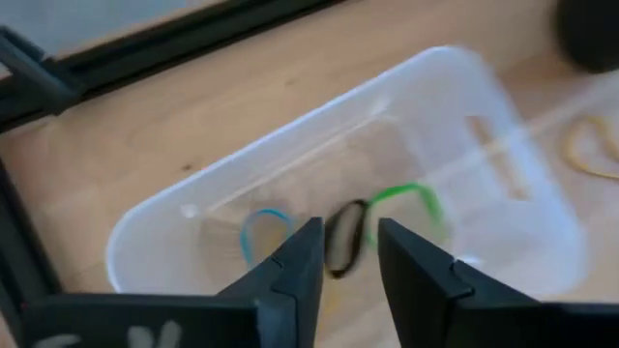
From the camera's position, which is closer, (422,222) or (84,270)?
(84,270)

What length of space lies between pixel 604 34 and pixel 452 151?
0.456 ft

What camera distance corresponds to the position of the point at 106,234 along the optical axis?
7.74 inches

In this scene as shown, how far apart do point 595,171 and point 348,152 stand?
216 mm

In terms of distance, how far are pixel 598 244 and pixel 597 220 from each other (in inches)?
0.75

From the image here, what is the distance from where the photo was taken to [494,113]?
0.25 m

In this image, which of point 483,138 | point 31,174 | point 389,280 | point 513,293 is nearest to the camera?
point 513,293

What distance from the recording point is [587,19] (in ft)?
0.79

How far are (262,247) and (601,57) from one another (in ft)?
0.99

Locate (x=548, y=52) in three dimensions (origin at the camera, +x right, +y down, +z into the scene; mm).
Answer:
(202, -106, 264)

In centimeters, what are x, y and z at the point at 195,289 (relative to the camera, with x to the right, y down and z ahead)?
(-7.6, 7.3, 20.3)

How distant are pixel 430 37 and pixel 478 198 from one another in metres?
0.13

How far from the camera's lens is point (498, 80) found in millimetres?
254

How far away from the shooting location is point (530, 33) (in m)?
0.26

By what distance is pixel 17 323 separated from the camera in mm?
173

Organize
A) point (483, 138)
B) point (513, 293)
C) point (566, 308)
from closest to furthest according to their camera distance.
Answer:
point (566, 308) → point (513, 293) → point (483, 138)

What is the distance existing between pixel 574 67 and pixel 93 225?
393 millimetres

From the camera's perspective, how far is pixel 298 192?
21.9cm

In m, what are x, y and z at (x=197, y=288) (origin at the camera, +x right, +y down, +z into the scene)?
(-0.075, 0.073, 0.203)

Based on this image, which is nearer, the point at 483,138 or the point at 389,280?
the point at 389,280

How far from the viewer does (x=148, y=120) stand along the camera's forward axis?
20.6 cm

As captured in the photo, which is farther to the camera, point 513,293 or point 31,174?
point 31,174

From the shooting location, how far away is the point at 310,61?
0.23 metres
